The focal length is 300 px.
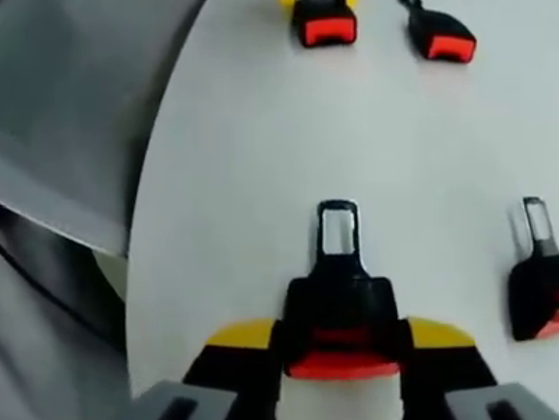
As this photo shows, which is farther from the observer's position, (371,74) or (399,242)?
(371,74)

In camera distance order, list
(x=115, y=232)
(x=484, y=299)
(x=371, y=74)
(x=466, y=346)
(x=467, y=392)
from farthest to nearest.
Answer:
(x=371, y=74)
(x=115, y=232)
(x=484, y=299)
(x=466, y=346)
(x=467, y=392)

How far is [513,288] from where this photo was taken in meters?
0.118

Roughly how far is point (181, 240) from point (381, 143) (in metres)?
0.135

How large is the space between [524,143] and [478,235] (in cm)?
9.8

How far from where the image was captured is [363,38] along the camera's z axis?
23.1 cm

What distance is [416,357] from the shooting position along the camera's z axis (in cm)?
7.5

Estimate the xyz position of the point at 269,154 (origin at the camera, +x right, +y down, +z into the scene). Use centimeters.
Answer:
(-0.6, -3.4, 18.1)

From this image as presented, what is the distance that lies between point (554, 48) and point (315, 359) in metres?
0.457

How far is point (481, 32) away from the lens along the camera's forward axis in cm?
23.0

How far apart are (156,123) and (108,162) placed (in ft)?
0.163

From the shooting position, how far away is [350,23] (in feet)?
0.671

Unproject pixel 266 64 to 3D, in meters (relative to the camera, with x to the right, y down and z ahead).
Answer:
(-0.014, -0.120, 0.225)

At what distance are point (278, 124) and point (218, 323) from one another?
0.128m

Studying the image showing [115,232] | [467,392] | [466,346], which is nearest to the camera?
[467,392]

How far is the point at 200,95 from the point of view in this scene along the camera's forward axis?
21.7 cm

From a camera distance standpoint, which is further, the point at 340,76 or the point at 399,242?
the point at 340,76

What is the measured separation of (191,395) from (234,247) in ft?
0.318

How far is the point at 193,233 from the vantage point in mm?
164

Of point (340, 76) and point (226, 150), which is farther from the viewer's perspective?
point (340, 76)

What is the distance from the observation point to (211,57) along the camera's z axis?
0.240 m

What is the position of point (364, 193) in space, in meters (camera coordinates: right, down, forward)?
(0.048, -0.009, 0.161)

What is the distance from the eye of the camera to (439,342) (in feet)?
0.259
